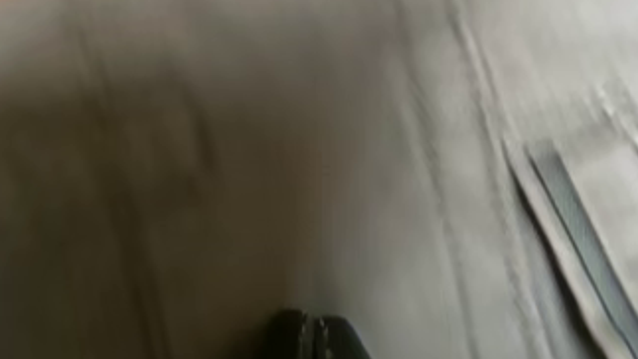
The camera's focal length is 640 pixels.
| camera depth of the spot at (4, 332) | 4.0 in |
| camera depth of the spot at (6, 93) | 4.0 in |
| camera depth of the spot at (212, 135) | 4.1 in |
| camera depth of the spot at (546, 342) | 4.2 in |
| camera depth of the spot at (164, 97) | 4.0 in |
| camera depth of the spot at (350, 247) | 4.1 in |
